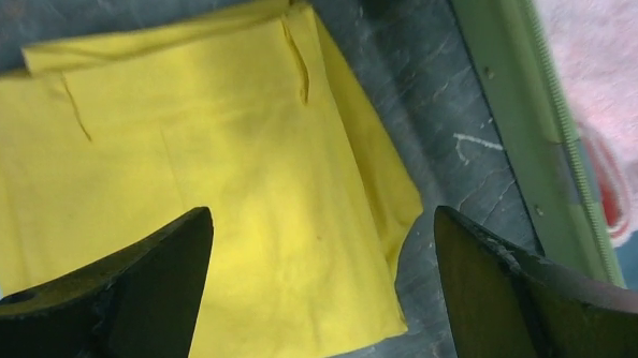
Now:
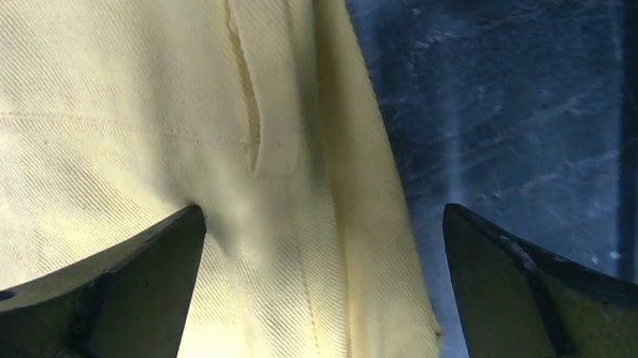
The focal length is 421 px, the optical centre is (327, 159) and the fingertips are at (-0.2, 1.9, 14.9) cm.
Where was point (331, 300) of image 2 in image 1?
[355, 176]
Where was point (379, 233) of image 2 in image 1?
[369, 134]
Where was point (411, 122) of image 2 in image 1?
[369, 78]
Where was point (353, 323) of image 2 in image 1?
[370, 191]
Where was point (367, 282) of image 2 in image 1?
[371, 165]
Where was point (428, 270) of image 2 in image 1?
[401, 154]
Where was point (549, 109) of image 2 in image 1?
[432, 53]
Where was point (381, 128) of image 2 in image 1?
[357, 82]
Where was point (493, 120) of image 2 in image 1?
[408, 66]
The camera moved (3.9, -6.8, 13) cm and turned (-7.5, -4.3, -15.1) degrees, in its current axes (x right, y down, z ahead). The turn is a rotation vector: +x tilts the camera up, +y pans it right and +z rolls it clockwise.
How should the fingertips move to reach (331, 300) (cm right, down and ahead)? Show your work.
Same point in image 1: (355, 176)
Lens distortion: small
With the camera's turn undone = (355, 176) rotated by (7.5, 4.3, 15.1) degrees = (389, 132)
Shift in y = 132 - 300 = -168 px
Pixels from centre = 132 - 159 = -27 px
Depth = (focal length * move down - pixels from centre * move ahead) / shift = (421 * (-6.8) - (-27) * 13) / (-168) = (-2862.8 - (-351)) / (-168) = -2511.8 / (-168) = 15.0 cm
Right of the camera = (x - centre x) * depth / focal length = (331 - 327) * 15.0 / 421 = 0.1 cm
Down from the camera = (y - centre y) * depth / focal length = (300 - 159) * 15.0 / 421 = 5.0 cm
From the fingertips = (right, down, depth) - fingertips = (0.1, 5.0, 15.0) - (-0.2, 1.9, 14.9) = (0.3, 3.1, 0.1) cm
Between the fingers? no
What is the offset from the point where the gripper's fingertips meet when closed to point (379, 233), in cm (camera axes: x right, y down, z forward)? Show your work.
Same point in image 1: (369, 134)
Lens distortion: small
With the camera's turn undone = (369, 134) rotated by (7.5, 4.3, 15.1) degrees = (414, 94)
Shift in y = 94 - 233 = -139 px
Pixels from centre = 94 - 159 = -65 px
Depth = (focal length * move down - pixels from centre * move ahead) / shift = (421 * (-6.8) - (-65) * 13) / (-139) = (-2862.8 - (-845)) / (-139) = -2017.8 / (-139) = 14.5 cm
Right of the camera = (x - centre x) * depth / focal length = (379 - 327) * 14.5 / 421 = 1.8 cm
Down from the camera = (y - centre y) * depth / focal length = (233 - 159) * 14.5 / 421 = 2.5 cm
From the fingertips = (right, down, depth) - fingertips = (1.8, 2.5, 14.5) - (-0.2, 1.9, 14.9) = (2.0, 0.6, -0.4) cm
Between the fingers? maybe
